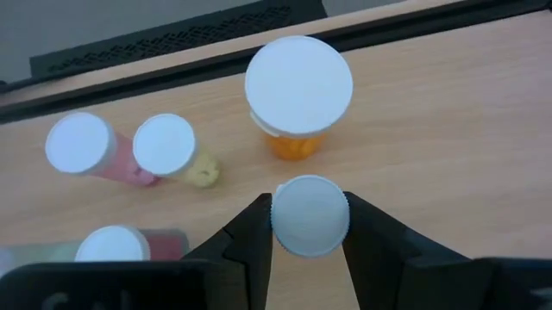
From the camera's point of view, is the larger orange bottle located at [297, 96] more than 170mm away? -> No
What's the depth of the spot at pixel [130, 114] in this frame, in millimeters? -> About 185mm from the camera.
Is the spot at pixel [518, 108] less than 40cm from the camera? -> Yes
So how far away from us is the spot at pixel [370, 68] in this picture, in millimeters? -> About 192mm from the camera.
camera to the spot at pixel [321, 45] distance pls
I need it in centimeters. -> Close to 12.3cm.
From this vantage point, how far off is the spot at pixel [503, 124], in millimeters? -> About 184mm from the camera.
